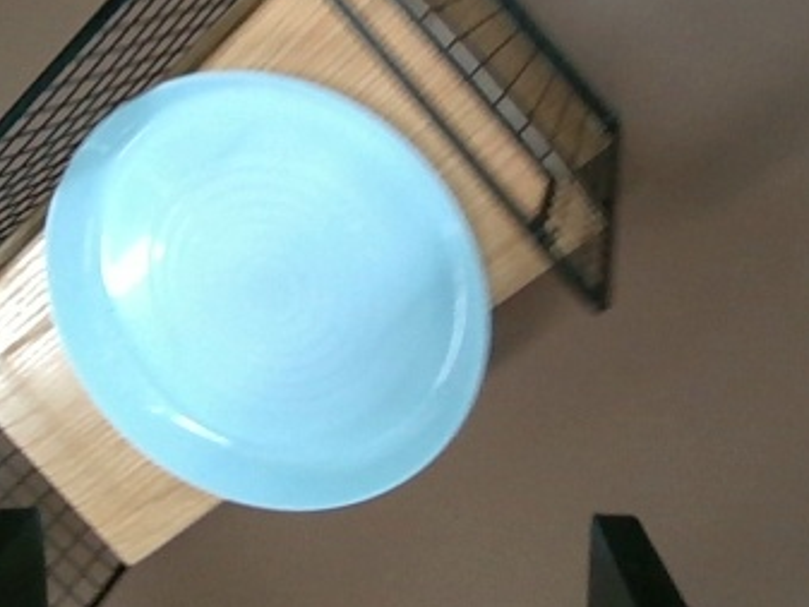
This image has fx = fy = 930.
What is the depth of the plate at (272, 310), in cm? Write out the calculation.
True span ≈ 16.2 cm
Opposite edges: (165, 85), (371, 495)
Span in the image = √((371 − 165)² + (495 − 85)²) = 459 px
Depth = focal length × true span ÷ span in the image = 930 × 16.2 ÷ 459 = 32.8 cm
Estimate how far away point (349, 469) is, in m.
0.338
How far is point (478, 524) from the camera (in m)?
0.581
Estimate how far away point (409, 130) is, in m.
0.343
